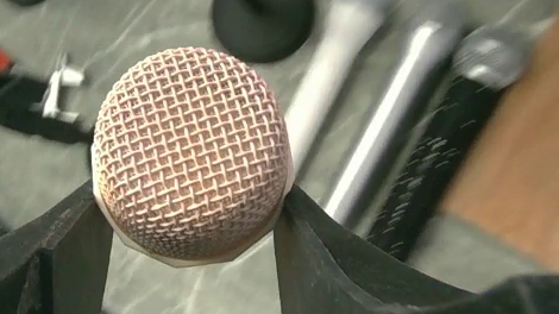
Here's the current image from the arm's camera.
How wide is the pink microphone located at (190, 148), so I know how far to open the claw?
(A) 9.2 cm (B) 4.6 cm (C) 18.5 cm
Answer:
B
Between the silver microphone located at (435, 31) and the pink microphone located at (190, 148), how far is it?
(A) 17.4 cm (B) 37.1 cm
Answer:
B
